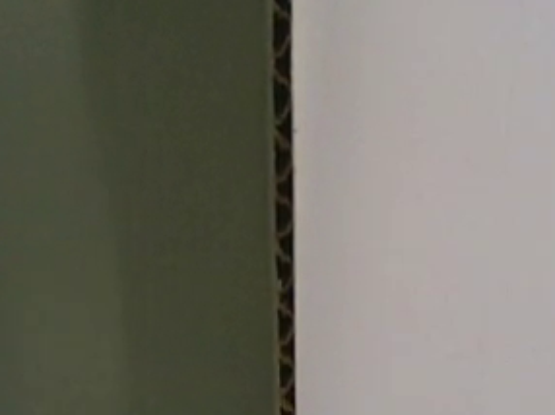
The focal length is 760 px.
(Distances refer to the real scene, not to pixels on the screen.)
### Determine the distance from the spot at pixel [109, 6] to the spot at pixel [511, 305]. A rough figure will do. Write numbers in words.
Three hundred sixty-two millimetres

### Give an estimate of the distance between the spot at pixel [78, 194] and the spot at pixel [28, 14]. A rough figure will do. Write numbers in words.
Twenty-two millimetres

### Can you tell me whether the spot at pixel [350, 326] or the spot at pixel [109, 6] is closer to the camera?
The spot at pixel [109, 6]

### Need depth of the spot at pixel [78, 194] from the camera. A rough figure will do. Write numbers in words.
Ninety-three millimetres

